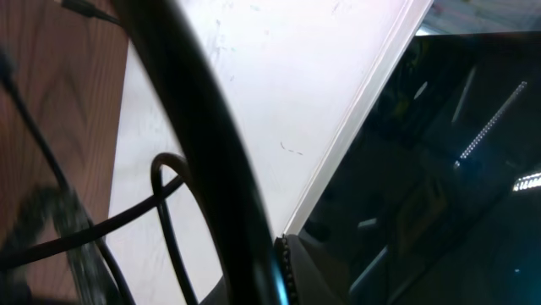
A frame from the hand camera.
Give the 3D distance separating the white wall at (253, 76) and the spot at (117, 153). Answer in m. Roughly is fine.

0.33

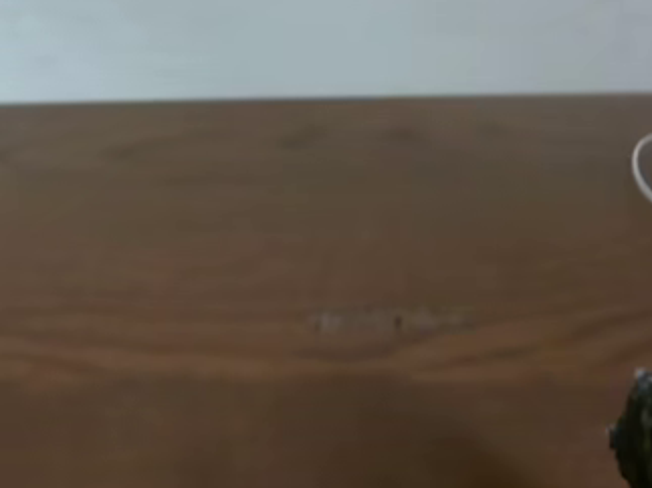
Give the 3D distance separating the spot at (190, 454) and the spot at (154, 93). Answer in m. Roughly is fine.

0.40

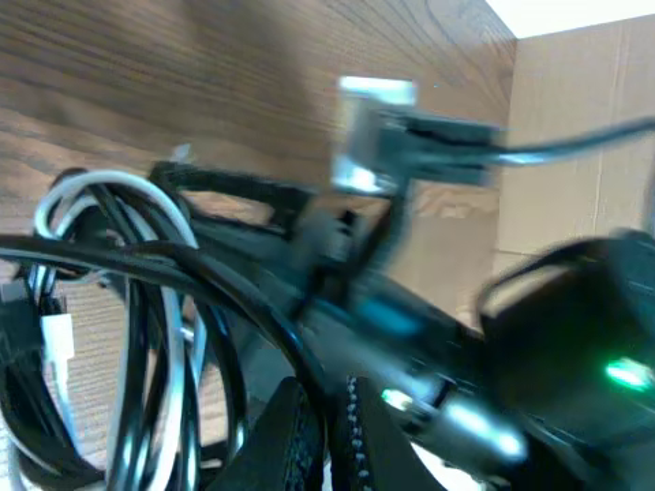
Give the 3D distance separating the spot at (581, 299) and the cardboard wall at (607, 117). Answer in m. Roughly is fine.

0.77

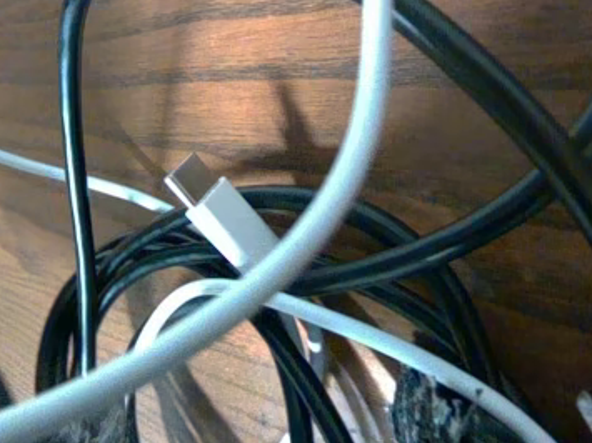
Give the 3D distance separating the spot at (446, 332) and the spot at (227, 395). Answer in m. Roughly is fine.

0.07

